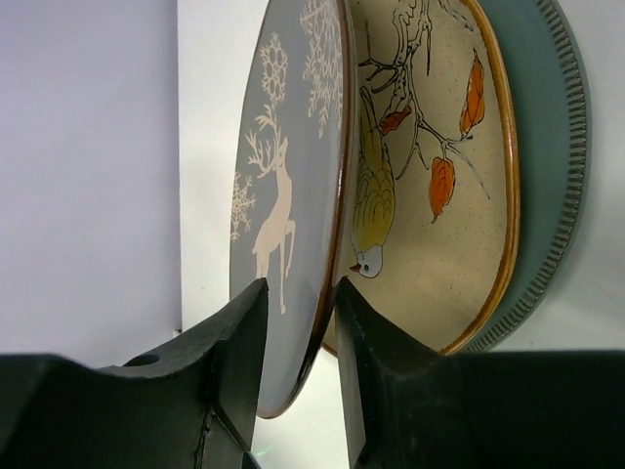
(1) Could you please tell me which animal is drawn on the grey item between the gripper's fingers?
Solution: A deer with antlers
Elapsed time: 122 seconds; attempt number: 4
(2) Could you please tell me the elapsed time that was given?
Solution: 122 seconds
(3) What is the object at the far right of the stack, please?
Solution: A teal plate
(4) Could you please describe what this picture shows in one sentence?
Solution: A black gripper is holding a grey plate decorated with a pale deer, next to a cream plate with a bird and branch design and a teal plate, on a white surface.
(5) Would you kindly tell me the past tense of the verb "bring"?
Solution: The past tense of "bring" is "brought".
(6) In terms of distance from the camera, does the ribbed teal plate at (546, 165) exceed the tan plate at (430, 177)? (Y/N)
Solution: N
